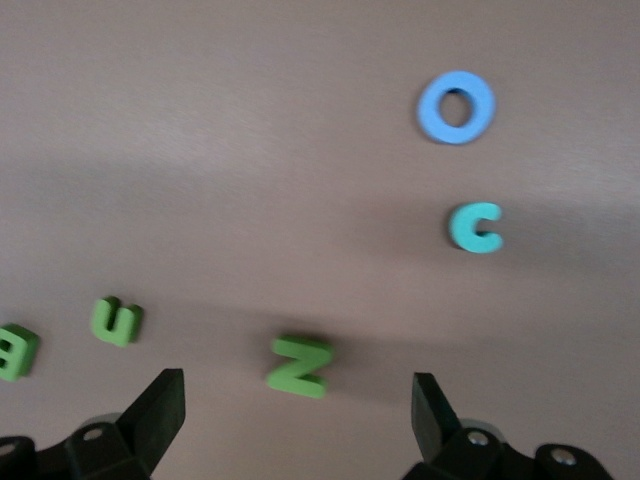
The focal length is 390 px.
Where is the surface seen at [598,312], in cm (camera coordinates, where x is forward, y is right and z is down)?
(19.5, 14.0, 3.5)

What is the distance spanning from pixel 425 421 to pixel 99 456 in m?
0.10

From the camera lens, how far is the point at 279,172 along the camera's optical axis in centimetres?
20.1

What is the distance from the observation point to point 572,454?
0.310 feet

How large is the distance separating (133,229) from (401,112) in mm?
157

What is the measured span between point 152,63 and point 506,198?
0.19 metres

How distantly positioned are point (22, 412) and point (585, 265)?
339mm

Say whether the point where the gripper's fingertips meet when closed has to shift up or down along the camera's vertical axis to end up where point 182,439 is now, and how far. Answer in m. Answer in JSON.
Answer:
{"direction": "down", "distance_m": 0.056}

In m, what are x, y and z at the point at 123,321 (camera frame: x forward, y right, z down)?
(0.218, -0.113, 0.044)

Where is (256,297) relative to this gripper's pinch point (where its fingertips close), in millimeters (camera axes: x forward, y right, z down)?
(49, -26, -33)

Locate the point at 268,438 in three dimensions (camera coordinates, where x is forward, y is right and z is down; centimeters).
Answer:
(22.7, -3.2, 11.4)

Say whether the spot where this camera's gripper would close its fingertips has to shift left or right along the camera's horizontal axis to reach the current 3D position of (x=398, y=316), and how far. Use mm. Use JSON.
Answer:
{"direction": "right", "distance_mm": 50}

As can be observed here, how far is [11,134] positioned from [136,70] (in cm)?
8.3

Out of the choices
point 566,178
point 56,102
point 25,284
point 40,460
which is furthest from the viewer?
point 25,284

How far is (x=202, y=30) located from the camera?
0.19 metres

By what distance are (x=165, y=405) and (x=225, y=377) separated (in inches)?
3.65

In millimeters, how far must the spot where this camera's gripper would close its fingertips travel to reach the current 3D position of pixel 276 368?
58

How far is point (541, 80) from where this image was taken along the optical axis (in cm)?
18.1

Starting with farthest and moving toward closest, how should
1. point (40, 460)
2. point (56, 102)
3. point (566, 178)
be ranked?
point (56, 102) > point (566, 178) > point (40, 460)

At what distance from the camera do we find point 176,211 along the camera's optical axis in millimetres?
211

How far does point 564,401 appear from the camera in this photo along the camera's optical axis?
0.671 feet

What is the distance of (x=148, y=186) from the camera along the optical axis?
210mm

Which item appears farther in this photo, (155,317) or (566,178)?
(155,317)

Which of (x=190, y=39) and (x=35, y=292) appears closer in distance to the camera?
(x=190, y=39)

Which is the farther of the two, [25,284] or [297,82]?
[25,284]

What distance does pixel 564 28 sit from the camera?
177 mm

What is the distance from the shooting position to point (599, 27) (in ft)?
0.58
